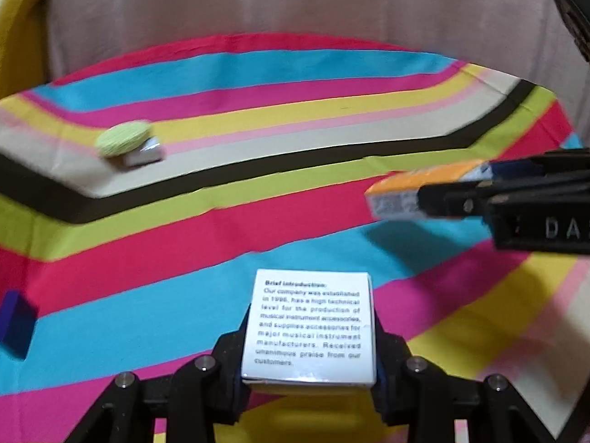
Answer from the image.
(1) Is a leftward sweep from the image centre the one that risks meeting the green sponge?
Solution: yes
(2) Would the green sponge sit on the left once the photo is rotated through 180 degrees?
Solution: no
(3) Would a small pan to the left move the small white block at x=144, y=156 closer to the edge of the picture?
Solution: no
